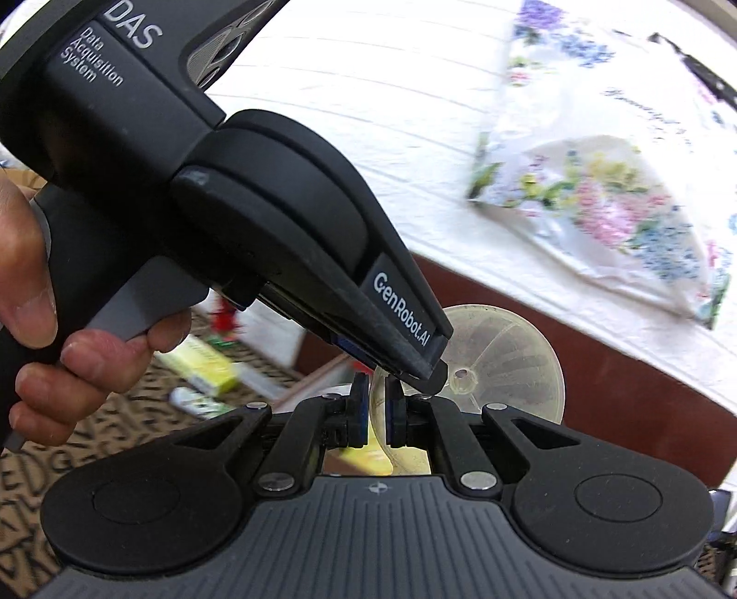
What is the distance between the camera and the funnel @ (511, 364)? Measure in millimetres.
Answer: 135 mm
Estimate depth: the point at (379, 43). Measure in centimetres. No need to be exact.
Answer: 49 cm
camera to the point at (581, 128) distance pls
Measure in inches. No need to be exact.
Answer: 14 in
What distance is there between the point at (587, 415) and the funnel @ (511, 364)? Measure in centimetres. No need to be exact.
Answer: 42 cm
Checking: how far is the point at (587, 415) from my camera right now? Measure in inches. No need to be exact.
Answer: 17 in
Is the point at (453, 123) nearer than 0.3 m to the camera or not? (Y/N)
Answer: N
